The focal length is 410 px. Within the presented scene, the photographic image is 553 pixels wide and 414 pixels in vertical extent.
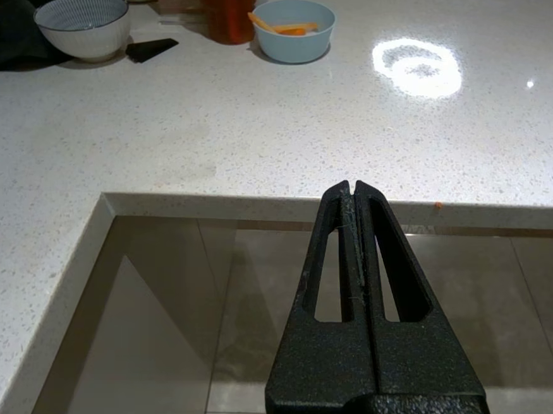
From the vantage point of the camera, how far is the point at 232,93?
0.543 meters

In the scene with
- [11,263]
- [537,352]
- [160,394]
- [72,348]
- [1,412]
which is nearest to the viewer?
[1,412]

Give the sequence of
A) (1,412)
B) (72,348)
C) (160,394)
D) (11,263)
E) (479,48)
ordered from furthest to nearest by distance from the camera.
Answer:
(160,394), (479,48), (72,348), (11,263), (1,412)

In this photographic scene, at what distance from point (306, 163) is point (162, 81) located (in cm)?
24.7

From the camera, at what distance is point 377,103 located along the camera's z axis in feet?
1.704

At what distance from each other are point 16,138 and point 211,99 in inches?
8.63

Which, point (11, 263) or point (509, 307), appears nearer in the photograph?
point (11, 263)

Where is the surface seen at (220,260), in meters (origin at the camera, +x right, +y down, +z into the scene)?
(-0.150, 0.148, 1.146)

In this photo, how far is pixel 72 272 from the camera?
0.376m

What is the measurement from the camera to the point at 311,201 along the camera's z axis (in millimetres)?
410

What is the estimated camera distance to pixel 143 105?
527 mm

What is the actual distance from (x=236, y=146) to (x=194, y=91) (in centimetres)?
12.8

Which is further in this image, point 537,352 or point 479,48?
point 537,352

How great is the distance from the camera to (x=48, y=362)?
0.345m

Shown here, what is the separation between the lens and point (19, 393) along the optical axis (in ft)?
1.024

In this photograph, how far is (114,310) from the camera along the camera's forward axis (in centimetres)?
50.2

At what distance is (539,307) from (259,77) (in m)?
1.225

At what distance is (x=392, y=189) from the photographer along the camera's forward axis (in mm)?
415

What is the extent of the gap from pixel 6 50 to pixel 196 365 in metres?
0.675

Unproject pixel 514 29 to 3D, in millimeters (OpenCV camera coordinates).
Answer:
(400, -299, 660)

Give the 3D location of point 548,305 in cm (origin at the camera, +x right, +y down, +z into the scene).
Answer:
(89.1, 32.5, 125.5)

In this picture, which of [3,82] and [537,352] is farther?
[537,352]

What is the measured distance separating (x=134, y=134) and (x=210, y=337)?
706 mm
